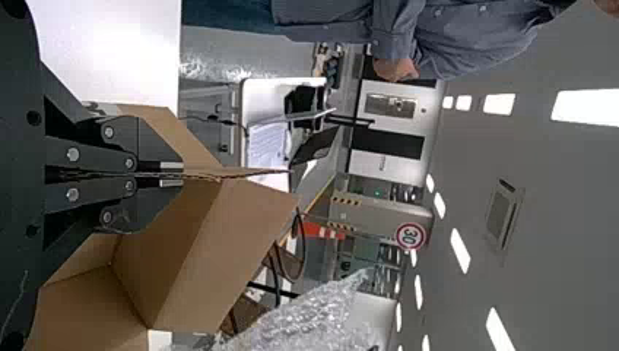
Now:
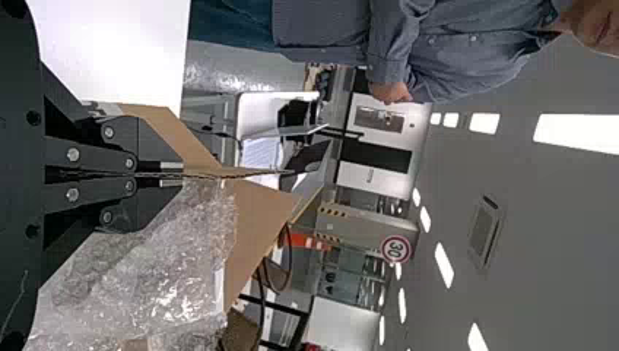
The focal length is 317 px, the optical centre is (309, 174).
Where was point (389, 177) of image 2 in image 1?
[401, 164]
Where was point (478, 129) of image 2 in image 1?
[492, 111]
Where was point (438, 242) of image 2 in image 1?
[454, 228]
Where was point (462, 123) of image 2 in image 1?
[475, 106]
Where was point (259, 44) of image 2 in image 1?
[259, 25]
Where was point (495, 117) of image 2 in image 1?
[510, 98]
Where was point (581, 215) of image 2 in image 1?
[604, 195]
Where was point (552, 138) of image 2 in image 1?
[571, 115]
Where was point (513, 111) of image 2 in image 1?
[528, 90]
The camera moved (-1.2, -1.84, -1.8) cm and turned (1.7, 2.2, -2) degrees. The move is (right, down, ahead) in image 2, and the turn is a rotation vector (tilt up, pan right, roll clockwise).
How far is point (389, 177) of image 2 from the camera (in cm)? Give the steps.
Match in image 1: (401, 164)
Lens distortion: small
Without the rotation = (401, 164) rotated by (-1.7, -2.2, 2) degrees = (388, 176)
Parallax in x = 388 - 389 = -1 px, too small to triangulate
Depth ≈ 992.5 cm
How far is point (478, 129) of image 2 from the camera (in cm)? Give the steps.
Match in image 1: (492, 111)
Lens distortion: small
Without the rotation = (492, 111) rotated by (-1.7, -2.2, 2) degrees = (477, 128)
Parallax in x = 477 - 478 = -1 px, too small to triangulate
Depth ≈ 498.1 cm
